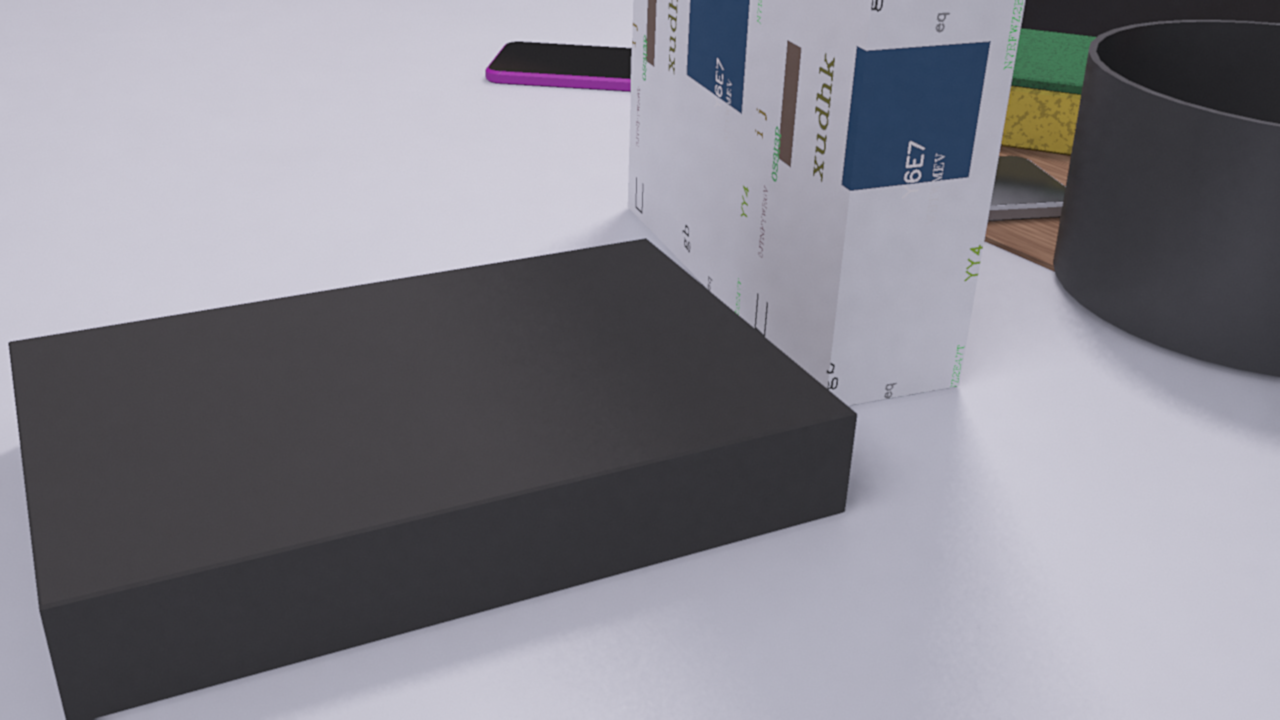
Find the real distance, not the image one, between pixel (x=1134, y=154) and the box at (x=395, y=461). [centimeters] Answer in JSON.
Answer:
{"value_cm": 30.9}
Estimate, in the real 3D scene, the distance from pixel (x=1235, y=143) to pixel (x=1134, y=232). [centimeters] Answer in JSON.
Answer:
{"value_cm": 5.4}
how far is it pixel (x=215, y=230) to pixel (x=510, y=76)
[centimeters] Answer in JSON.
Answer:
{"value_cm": 26.6}
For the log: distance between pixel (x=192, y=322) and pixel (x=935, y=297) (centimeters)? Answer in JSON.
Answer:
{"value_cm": 25.3}
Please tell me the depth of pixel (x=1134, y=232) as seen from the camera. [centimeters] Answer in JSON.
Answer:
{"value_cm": 50.0}
